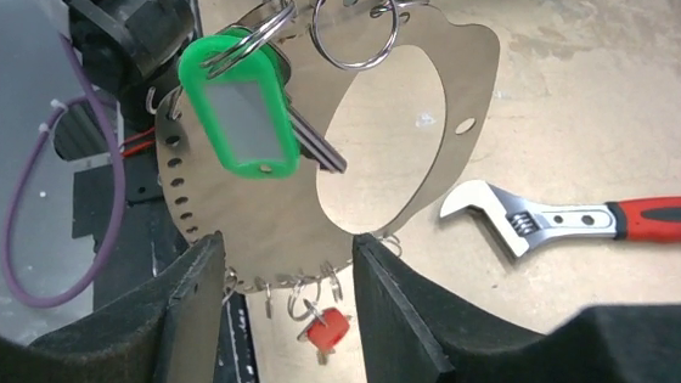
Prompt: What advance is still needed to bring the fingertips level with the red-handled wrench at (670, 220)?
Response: 12.7 cm in the pointing direction.

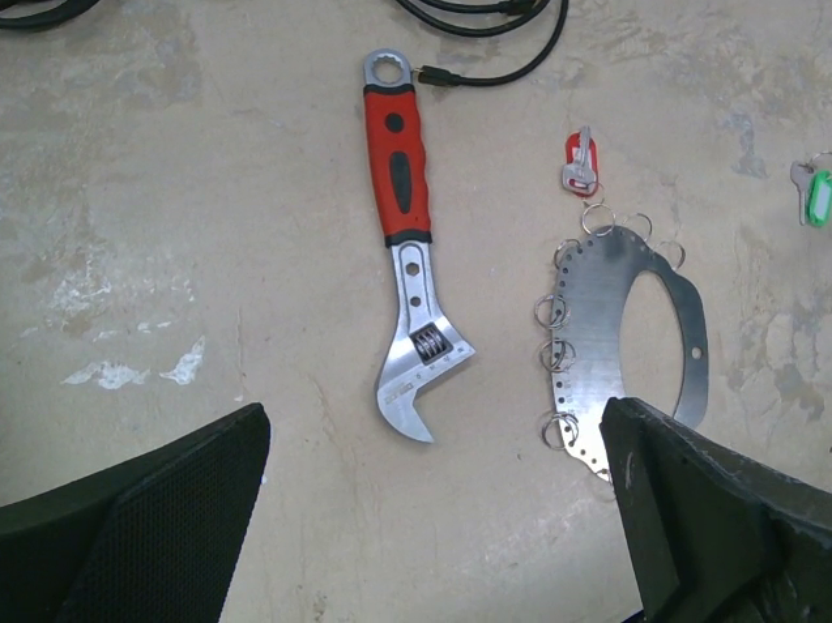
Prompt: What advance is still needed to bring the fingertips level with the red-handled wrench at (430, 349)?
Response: 13.1 cm in the pointing direction.

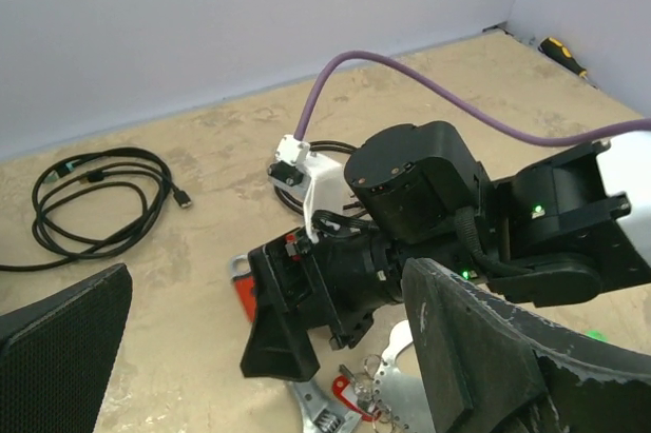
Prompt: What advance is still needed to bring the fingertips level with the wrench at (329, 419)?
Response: 2.8 cm in the pointing direction.

